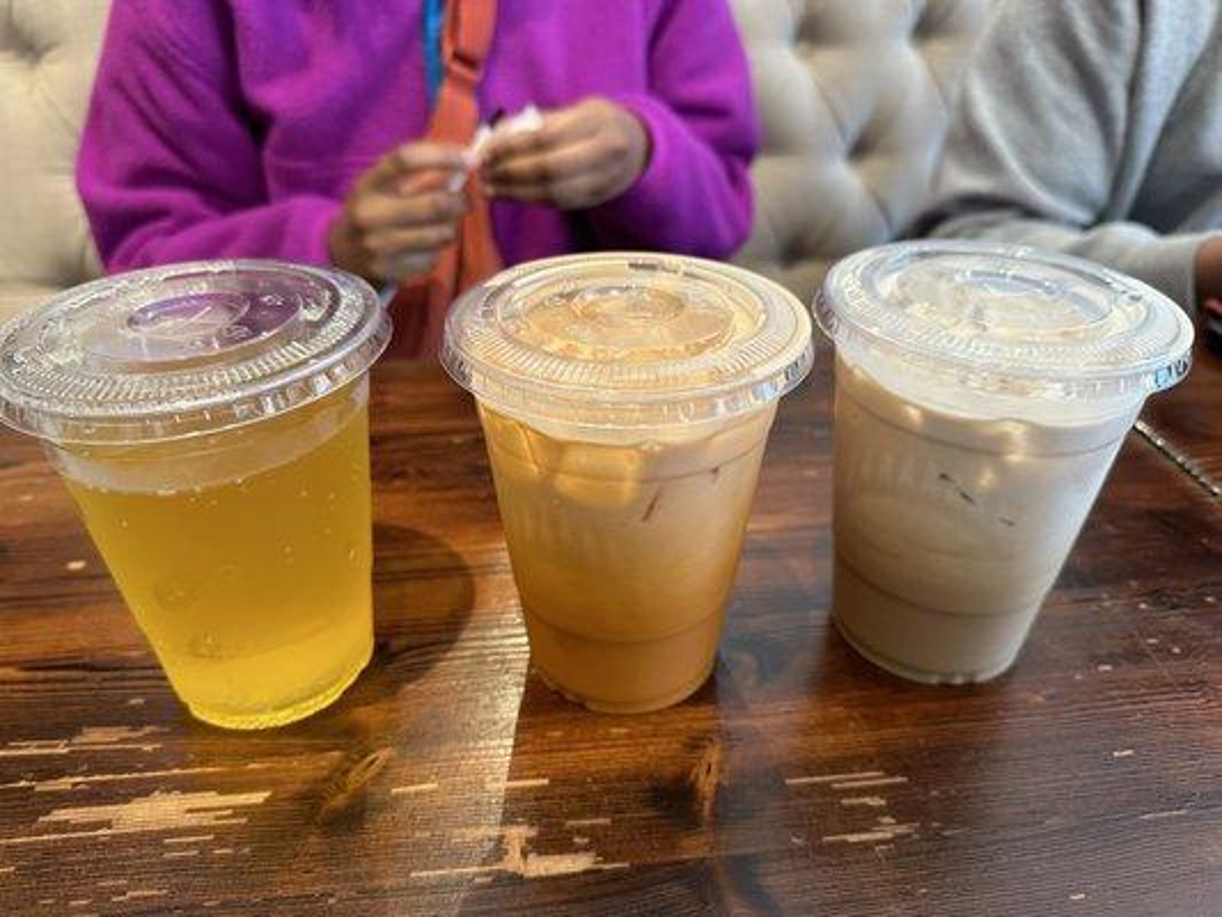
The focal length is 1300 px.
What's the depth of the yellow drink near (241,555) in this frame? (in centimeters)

Approx. 35.6 centimetres

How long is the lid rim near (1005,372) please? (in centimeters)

Approx. 10.1 centimetres

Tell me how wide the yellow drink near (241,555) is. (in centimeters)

Approx. 8.2 centimetres

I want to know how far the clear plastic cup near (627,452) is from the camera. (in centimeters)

Approx. 34.1 centimetres

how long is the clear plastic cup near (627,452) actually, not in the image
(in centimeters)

Approx. 12.6 centimetres

